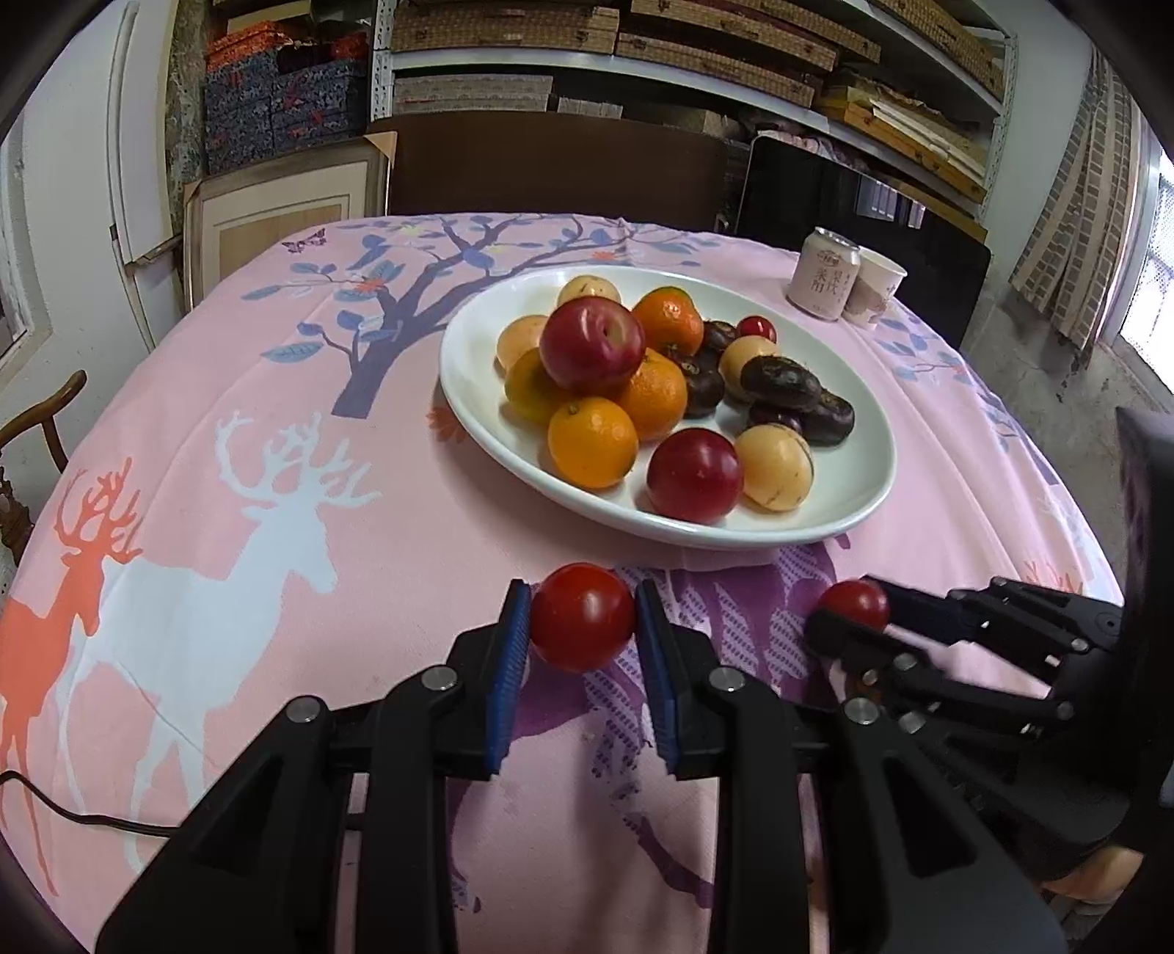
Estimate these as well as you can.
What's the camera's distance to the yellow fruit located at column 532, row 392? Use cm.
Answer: It's roughly 19.4 cm from the lens.
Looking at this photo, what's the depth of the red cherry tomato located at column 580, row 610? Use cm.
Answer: The red cherry tomato located at column 580, row 610 sits about 11.1 cm away.
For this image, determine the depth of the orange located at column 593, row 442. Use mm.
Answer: The camera is 170 mm from the orange located at column 593, row 442.
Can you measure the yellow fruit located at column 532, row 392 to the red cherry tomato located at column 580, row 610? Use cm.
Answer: Roughly 11.2 cm.
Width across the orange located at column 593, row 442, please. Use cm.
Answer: Roughly 3.5 cm.
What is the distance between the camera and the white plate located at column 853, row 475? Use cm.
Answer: It's roughly 20.7 cm from the lens.
